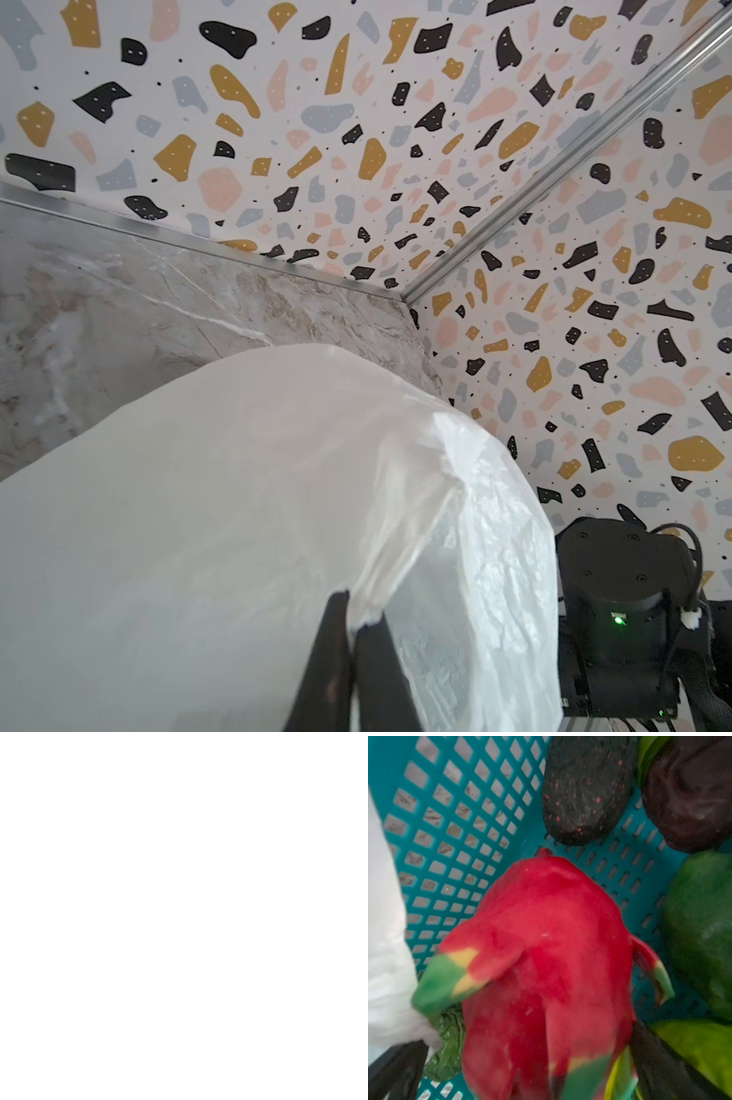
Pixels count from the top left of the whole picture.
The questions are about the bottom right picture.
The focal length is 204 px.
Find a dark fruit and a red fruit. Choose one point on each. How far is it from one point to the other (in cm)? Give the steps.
Dark fruit: pixel (587, 789), depth ≈ 9.9 cm
Red fruit: pixel (542, 940), depth ≈ 6.9 cm
Difference in the image plane ≈ 7.0 cm
Depth difference = 9.9 - 6.9 = 3.0 cm
Total distance = √(difference in the image plane² + depth difference²) = √(7.0² + 3.0²) = 7.6 cm
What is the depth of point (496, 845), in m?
0.141
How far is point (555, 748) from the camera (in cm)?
10.6
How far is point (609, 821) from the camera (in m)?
0.107
